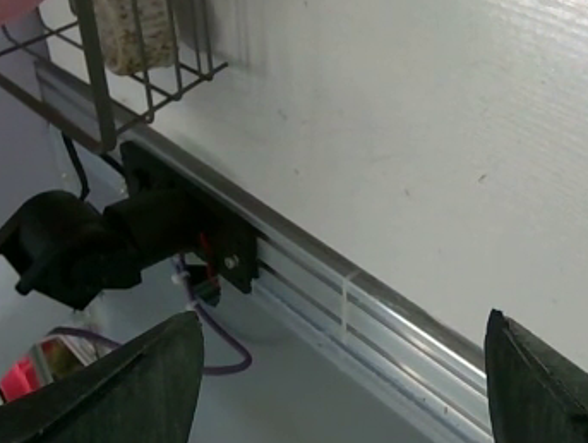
Between point (439,241) and point (354,388), the lens is nearest to point (439,241).
Measured from the camera, point (350,188) is 43 cm away.
Measured from the camera, point (338,400) sits behind point (367,174) by 14 cm.
Depth-wise, of point (520,150) and point (328,62), the nearer is point (520,150).
